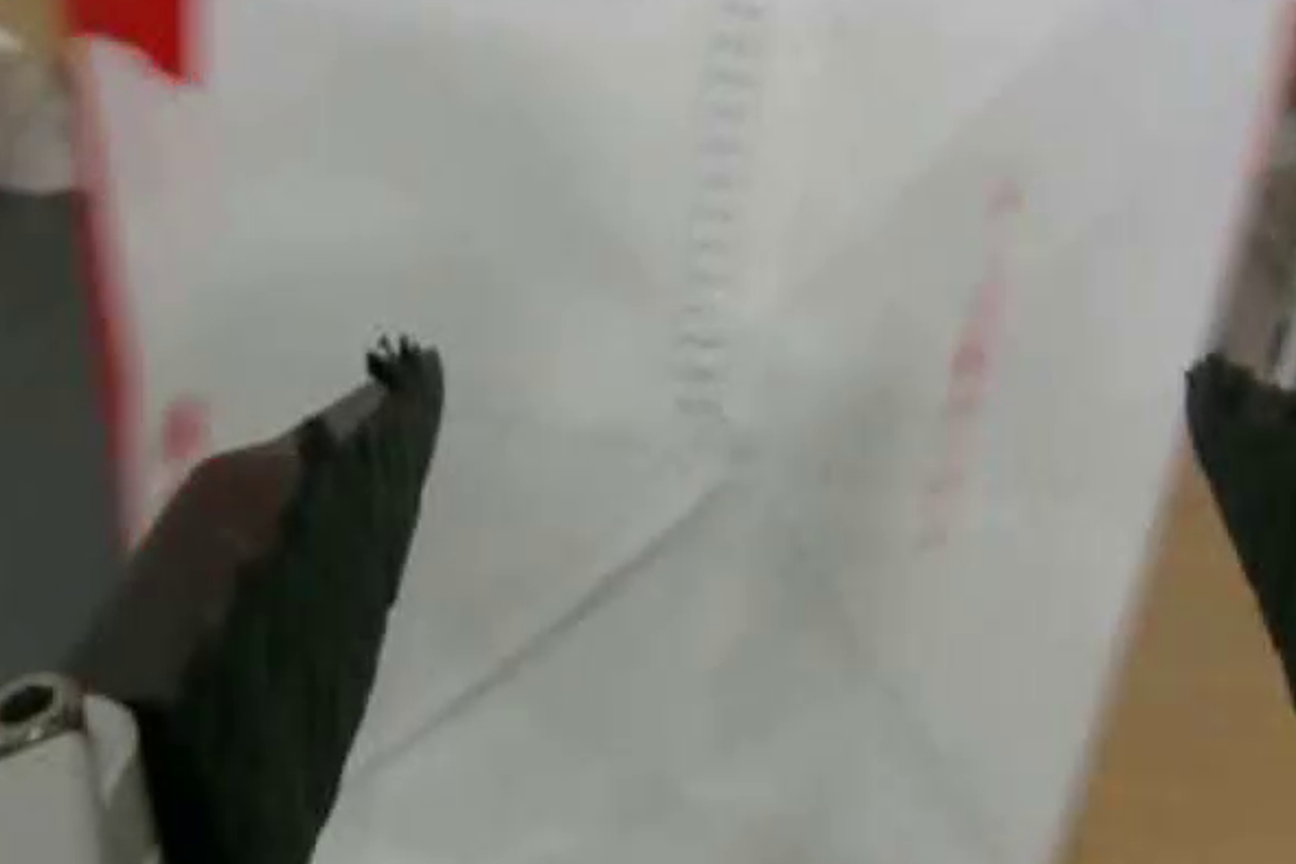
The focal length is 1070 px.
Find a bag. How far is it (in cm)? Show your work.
Position in the image: (755, 29)
Endpoints: (106, 271), (1220, 271)
Apparent size = 1220 - 106 = 1114 px
Physical size ≈ 21.3 cm
Distance = focal length · physical size / apparent size = 1070 · 21.3 / 1114 = 20.5 cm
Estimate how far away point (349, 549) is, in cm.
11.0
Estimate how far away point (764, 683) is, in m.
0.221
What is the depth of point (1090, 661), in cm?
24.1
